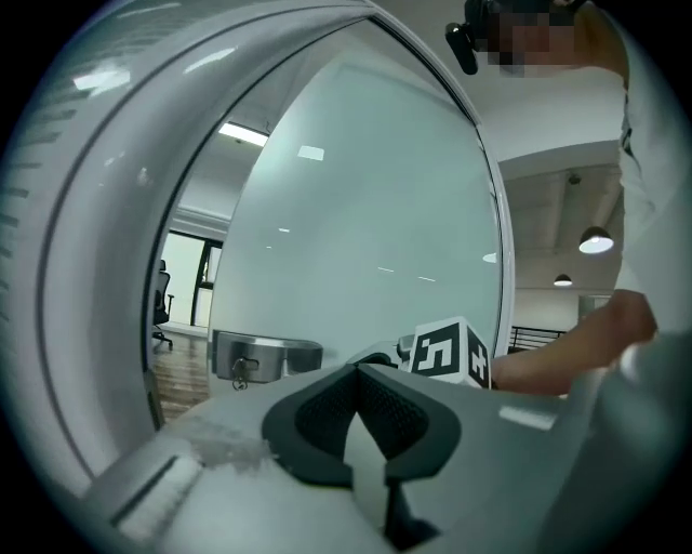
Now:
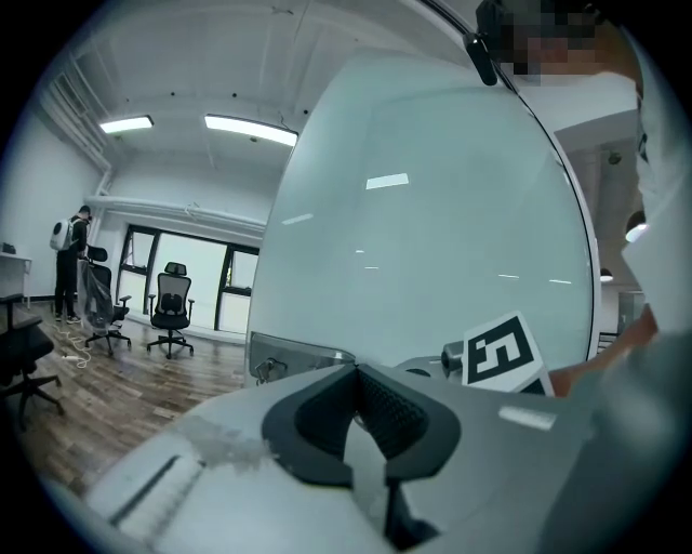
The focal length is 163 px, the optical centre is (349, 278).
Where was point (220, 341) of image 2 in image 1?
[195, 336]
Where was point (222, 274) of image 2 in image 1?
[199, 269]
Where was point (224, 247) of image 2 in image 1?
[202, 242]
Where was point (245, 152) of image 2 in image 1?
[229, 151]
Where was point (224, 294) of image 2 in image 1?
[200, 290]
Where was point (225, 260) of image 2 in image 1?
[202, 255]
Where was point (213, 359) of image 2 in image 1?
[190, 353]
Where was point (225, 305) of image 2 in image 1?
[201, 301]
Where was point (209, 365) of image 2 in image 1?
[186, 358]
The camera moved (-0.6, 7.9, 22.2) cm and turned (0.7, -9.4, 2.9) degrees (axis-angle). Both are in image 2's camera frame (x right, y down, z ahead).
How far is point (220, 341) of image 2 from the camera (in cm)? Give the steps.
Match in image 1: (195, 336)
Lens distortion: too large to triangulate
Depth by eye ≈ 212.4 cm
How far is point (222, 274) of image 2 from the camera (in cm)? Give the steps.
Match in image 1: (199, 269)
Lens distortion: too large to triangulate
Depth by eye ≈ 233.9 cm
